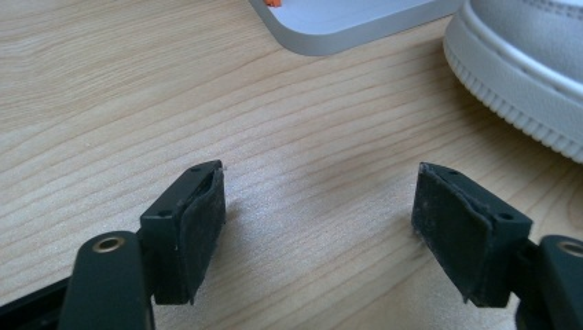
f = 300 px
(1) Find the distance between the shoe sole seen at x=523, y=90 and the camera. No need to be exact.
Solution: It's about 0.10 metres away.
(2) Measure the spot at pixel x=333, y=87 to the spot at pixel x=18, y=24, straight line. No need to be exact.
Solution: Roughly 0.17 metres in a straight line.
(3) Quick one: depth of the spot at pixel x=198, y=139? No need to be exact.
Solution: 0.12 metres.
